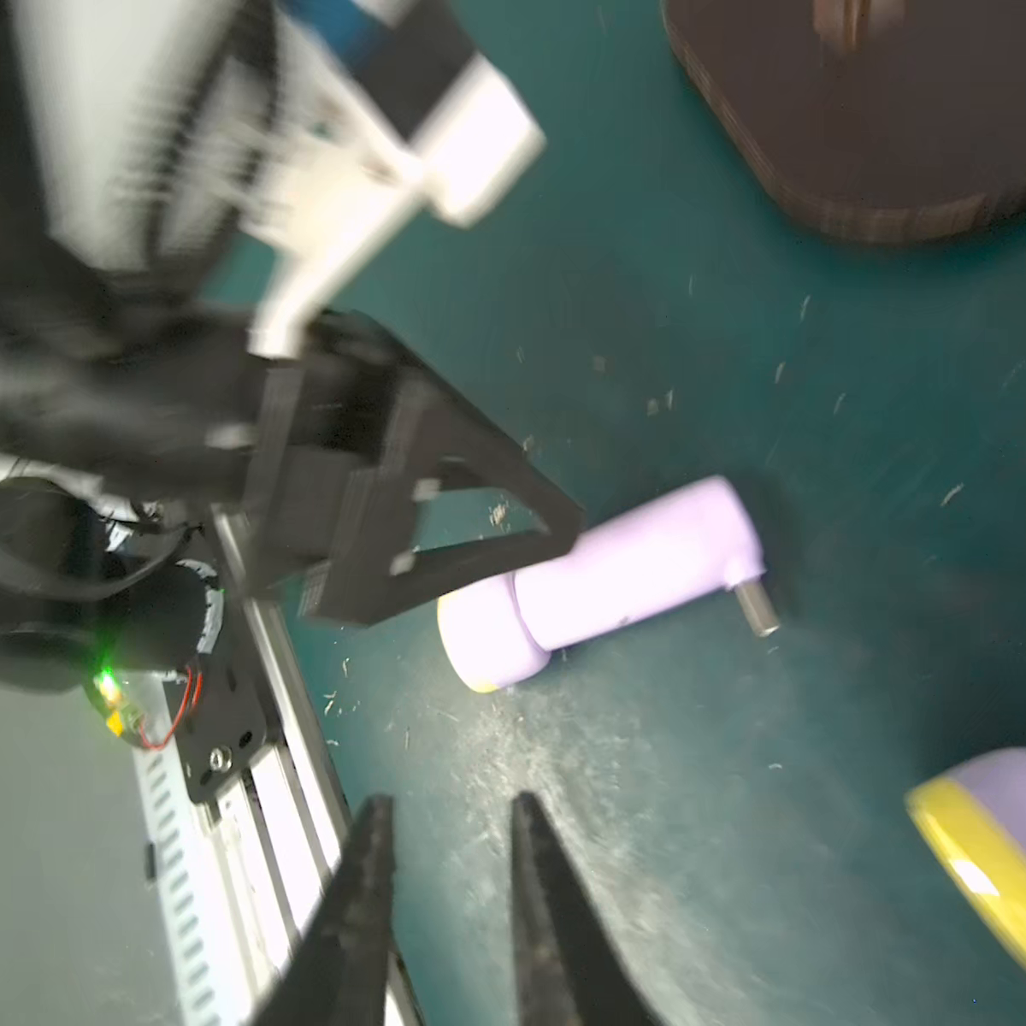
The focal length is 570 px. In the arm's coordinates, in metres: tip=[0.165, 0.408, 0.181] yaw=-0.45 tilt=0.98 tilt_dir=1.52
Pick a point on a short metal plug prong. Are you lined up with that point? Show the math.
Short metal plug prong: pixel (755, 607)
Spot straight below the gripper: (652, 794)
Offset right in the image ≈ 0.047 m
Offset up in the image ≈ 0.062 m
Image right, in the arm's axes = (cos(yaw), sin(yaw)) = (cos(-0.45), sin(-0.45)) = (0.900, -0.435)
Image up, in the arm's axes = (-sin(yaw), cos(yaw)) = (0.435, 0.900)
Move = offset right × image right + offset up × image up = 0.047 × (0.900, -0.435) + 0.062 × (0.435, 0.900) = (0.069, 0.035) m
New position = tip + move = (0.165, 0.408) + (0.069, 0.035) = (0.234, 0.443) m
Length of the move = √(0.069² + 0.035²) = 0.077 m
Lined up (within 0.02 m)? 0.077 ≥ 0.02, so no
